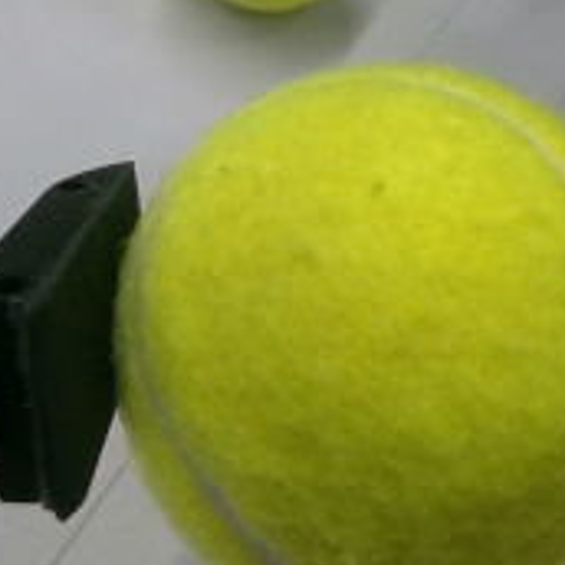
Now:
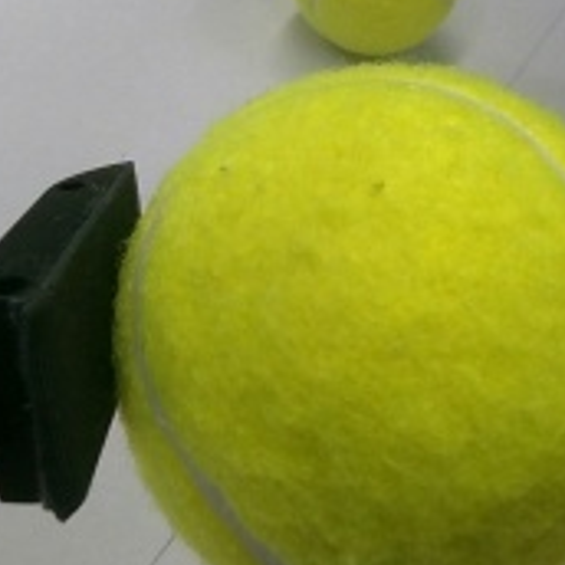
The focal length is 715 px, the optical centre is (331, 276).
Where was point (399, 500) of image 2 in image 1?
moved
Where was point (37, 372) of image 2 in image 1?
on the gripper
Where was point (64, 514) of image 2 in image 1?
on the gripper
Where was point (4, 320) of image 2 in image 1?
on the gripper
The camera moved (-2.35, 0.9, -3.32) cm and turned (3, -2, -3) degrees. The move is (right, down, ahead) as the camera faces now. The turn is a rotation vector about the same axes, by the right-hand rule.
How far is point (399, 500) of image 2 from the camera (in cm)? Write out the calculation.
Match in image 1: it moved, so can't triangulate
Depth by eye: about 7.1 cm
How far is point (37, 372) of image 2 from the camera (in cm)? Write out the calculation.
Match in image 1: it moves with the camera, so can't triangulate
Depth by eye: about 7.7 cm
